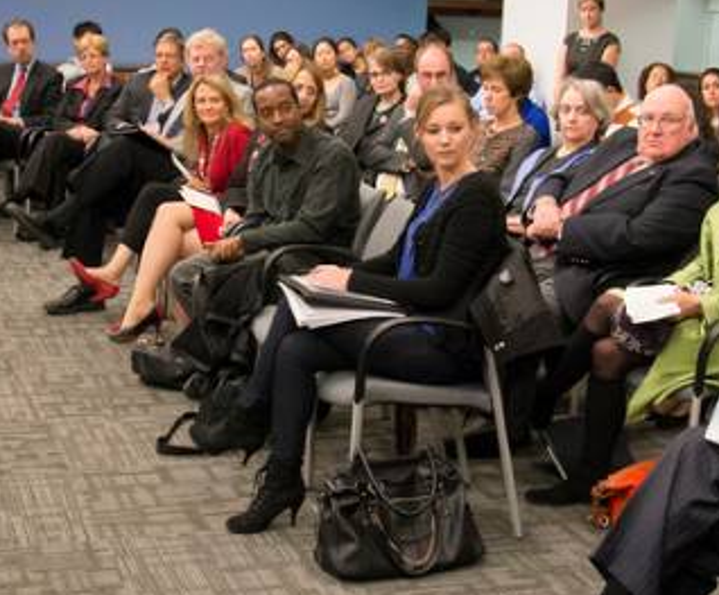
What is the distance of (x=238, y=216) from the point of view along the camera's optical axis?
556 cm

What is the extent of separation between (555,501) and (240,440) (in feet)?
3.40

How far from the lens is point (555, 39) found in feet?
37.2

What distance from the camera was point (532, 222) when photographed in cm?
504

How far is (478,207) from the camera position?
12.7 feet

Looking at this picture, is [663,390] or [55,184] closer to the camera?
[663,390]

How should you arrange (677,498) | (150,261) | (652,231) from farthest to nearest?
(150,261) → (652,231) → (677,498)

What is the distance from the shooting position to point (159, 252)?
19.5 ft

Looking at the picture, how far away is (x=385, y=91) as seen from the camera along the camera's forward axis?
326 inches

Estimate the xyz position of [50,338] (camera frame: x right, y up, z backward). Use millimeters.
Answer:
(-1398, -184, -6090)

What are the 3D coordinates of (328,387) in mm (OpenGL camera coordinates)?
(-89, -258, -3886)

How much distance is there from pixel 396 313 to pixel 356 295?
14 centimetres

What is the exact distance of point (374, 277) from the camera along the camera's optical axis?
3.97 metres

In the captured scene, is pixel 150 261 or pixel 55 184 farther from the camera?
pixel 55 184

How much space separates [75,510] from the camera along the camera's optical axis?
404 centimetres

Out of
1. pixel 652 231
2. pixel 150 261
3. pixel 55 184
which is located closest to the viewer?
pixel 652 231

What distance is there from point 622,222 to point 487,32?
15111 millimetres

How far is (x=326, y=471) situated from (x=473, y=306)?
989 millimetres

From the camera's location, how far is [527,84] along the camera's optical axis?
6397mm

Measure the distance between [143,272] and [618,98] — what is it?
3.92 metres

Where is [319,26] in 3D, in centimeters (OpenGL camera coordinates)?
(-43, 291, -1467)

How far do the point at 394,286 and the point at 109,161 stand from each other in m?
3.55

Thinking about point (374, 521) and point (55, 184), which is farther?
point (55, 184)
